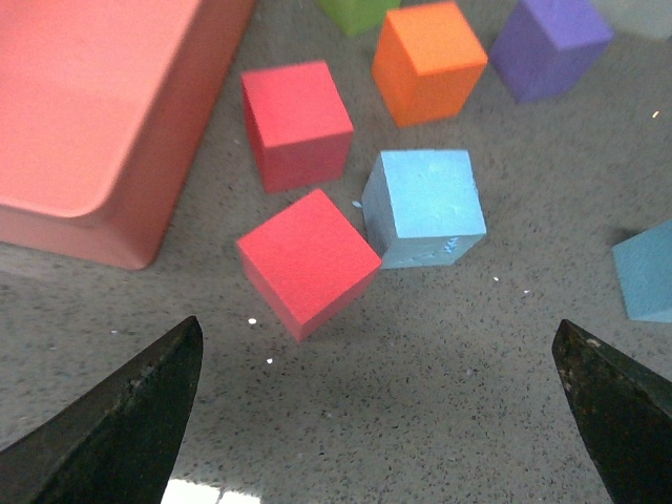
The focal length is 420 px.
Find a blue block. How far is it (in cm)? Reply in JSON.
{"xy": [423, 214], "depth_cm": 24.9}
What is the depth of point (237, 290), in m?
0.277
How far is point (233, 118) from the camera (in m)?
0.328
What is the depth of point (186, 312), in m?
0.268
